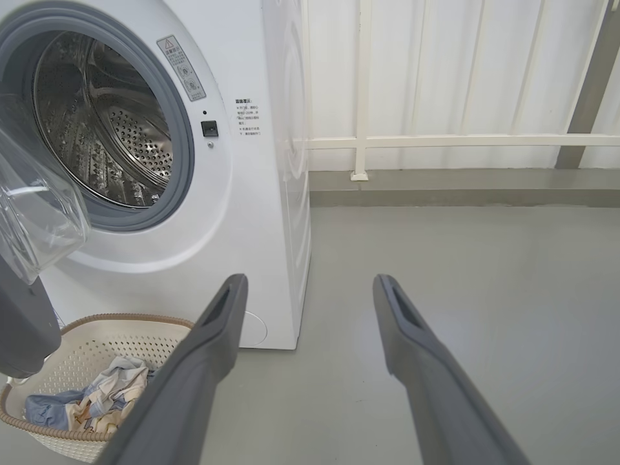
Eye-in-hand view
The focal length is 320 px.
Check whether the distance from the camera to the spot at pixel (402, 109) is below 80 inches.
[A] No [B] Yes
B
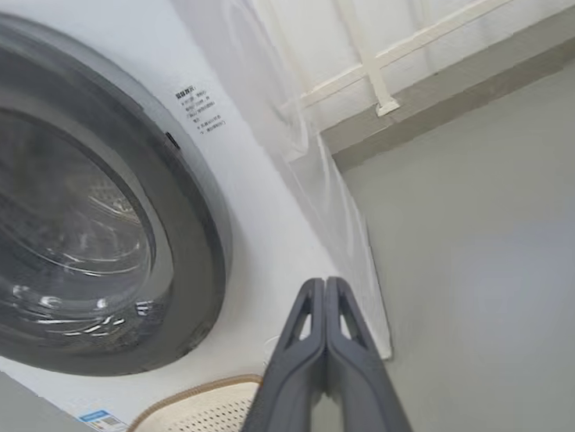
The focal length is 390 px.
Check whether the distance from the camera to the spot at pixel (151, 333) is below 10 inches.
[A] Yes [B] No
B
